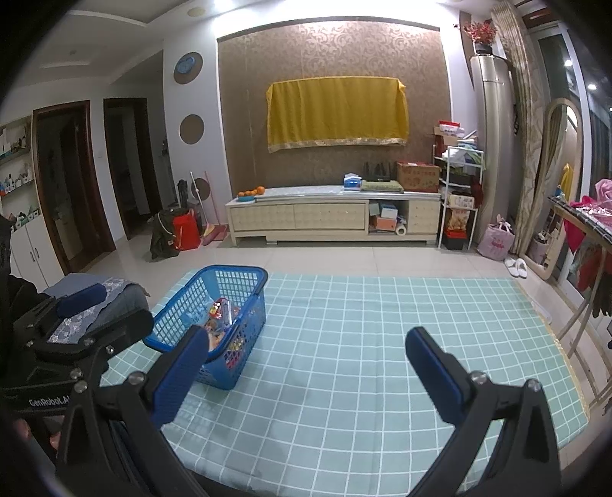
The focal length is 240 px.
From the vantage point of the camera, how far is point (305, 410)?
1.122 feet

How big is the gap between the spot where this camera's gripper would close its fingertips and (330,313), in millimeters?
444

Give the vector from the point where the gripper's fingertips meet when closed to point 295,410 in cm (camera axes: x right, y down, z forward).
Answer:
(-2.3, 22.2, 21.4)

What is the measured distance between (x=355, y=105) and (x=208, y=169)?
56.42 inches

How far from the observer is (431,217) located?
1.61 meters

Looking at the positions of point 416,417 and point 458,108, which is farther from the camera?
point 458,108

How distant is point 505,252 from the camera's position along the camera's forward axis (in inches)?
53.83

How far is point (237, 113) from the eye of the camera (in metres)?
1.73

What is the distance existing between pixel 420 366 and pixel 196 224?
2.24 meters

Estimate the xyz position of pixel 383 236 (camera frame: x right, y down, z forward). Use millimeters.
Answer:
(579, -178, 1743)

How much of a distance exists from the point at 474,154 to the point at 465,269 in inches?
33.27

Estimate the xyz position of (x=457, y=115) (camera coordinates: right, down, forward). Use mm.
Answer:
(1259, -1212, 1401)

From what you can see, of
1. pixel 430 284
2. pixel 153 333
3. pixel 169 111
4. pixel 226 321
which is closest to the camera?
pixel 153 333

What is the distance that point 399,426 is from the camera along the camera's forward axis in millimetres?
292

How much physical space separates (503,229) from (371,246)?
3.687 feet

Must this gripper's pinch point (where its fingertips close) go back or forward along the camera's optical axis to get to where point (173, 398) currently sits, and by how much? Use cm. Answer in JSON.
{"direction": "back", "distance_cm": 5.9}

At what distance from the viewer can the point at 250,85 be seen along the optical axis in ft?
5.19

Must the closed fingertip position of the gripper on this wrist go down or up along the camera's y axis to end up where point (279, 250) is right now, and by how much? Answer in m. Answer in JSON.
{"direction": "up", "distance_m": 0.108}

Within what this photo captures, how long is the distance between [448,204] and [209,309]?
1.69 meters

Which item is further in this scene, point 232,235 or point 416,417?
point 232,235

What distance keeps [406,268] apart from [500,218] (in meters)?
0.95

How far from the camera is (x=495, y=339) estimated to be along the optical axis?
0.40m

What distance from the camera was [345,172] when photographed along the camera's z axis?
1.88 metres

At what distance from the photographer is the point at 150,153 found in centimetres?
262.5

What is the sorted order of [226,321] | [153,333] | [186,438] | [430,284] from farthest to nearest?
[430,284], [226,321], [153,333], [186,438]

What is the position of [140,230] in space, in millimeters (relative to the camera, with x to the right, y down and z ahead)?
(-2424, -420, 2771)

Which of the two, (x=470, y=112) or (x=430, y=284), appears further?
(x=470, y=112)
